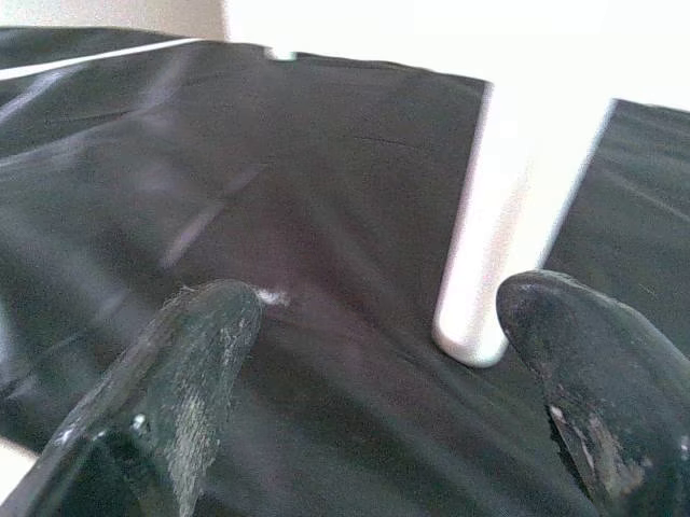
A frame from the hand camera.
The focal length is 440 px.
Depth of the spot at (469, 478) from the viewer, in cm? Answer in a sentence.
The spot at (469, 478) lies at roughly 14.0 cm from the camera.

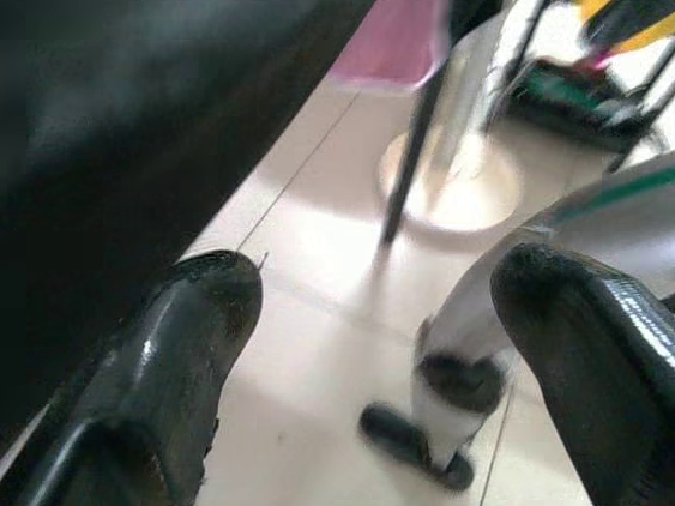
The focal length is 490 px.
Depth of the spot at (326, 312) from the viewer, in cm? Answer in a sentence.
The spot at (326, 312) lies at roughly 90.4 cm from the camera.

